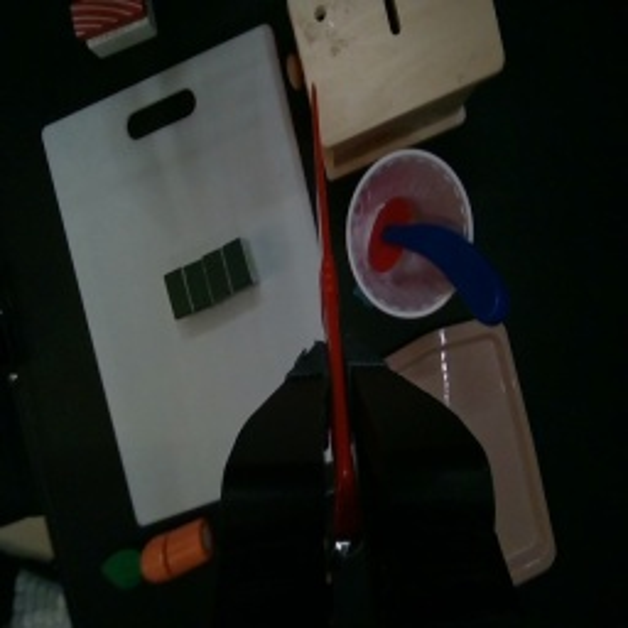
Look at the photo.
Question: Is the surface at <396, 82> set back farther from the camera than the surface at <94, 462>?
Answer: nope

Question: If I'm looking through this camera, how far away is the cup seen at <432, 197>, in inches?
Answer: approximately 14.7 in

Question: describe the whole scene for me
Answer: A dark gripper holds a thin red object above a dark surface with a white cutting board on it. Dark green block-like pieces sit on the board, and a toy carrot lies just below it. To the right are a light wooden block with a slot, a white cup with a blue-handled utensil in it, and a pinkish-beige tray.

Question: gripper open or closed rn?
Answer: Closed, on a thin red object.

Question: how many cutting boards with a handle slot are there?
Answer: There is one cutting board with a handle slot.

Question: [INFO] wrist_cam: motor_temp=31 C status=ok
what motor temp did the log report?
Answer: The log reported a motor temp of 31 C.

